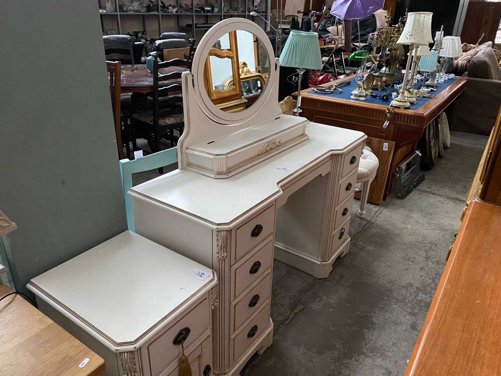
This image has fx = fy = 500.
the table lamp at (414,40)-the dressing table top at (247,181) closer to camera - the dressing table top
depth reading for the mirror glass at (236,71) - 3.0 m
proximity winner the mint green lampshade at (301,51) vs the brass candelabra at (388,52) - the mint green lampshade
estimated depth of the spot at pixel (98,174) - 2.5 m
